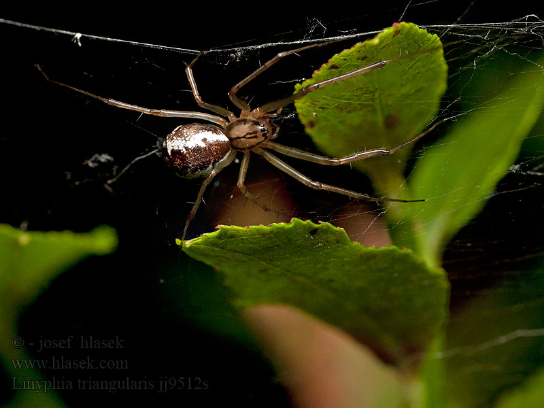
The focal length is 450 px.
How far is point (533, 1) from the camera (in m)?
0.017
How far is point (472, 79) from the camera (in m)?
0.016
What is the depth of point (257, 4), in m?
0.018
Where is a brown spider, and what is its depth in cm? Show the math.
Pixel: (245, 137)
Edges: (46, 77), (438, 123)
Span in pixels = √((438 - 46)² + (123 - 77)²) = 395 px
True span ≈ 2.0 cm
Distance = focal length · true span / span in pixels = 450 · 2.0 / 395 = 2.3 cm
